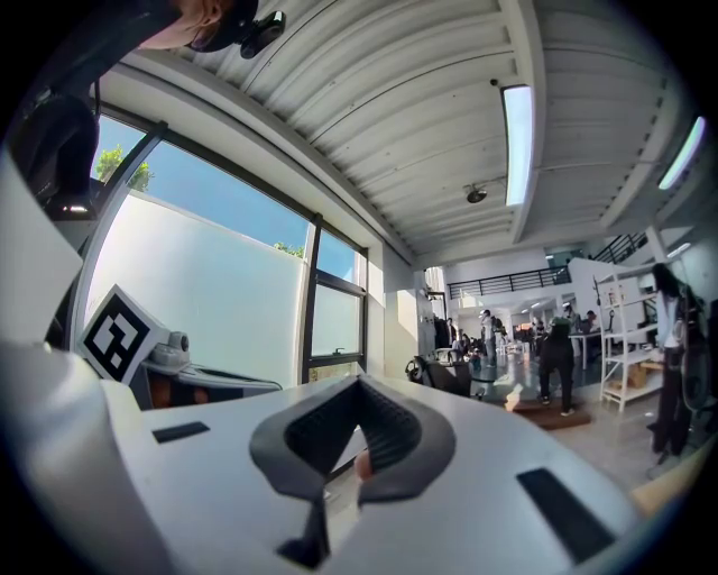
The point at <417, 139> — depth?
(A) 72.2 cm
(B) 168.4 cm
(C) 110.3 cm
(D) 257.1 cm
C
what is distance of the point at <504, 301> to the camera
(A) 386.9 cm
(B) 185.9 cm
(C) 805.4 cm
A
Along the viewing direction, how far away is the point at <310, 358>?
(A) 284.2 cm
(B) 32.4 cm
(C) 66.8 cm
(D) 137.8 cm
D
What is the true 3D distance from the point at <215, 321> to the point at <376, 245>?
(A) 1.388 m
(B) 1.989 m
B
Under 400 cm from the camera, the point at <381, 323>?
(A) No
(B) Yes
B
